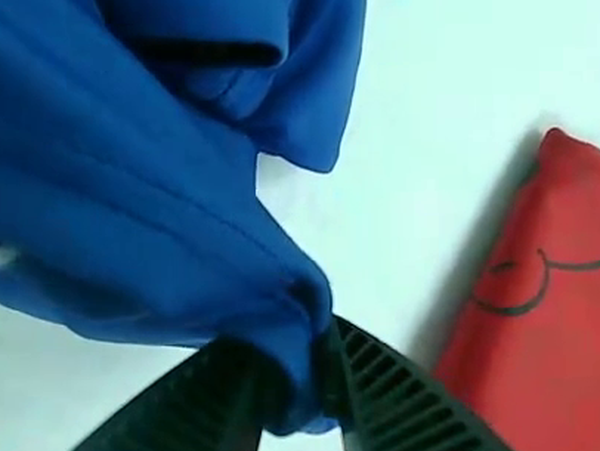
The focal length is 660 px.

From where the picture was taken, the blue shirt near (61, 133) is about 11.3 cm away.
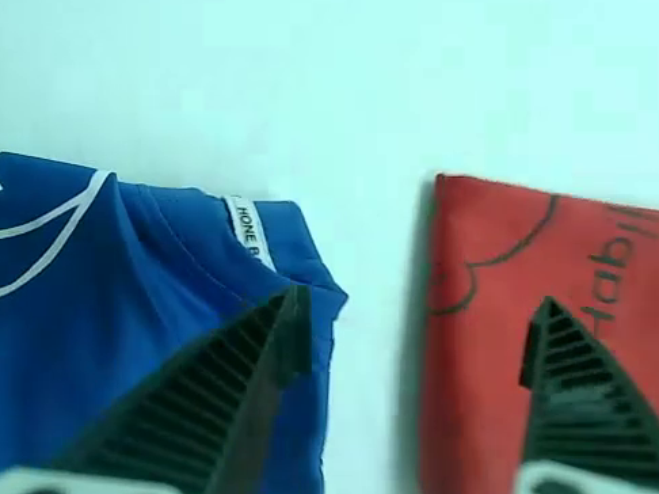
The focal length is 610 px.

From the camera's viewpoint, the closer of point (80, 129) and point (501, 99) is point (80, 129).
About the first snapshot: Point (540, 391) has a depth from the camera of 18.7 cm.
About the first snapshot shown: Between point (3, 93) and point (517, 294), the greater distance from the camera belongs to point (517, 294).
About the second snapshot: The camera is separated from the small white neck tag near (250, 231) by 22.2 cm.
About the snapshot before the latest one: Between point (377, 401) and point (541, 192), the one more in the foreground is point (377, 401).
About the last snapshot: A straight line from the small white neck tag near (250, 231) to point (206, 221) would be 1.6 cm long.
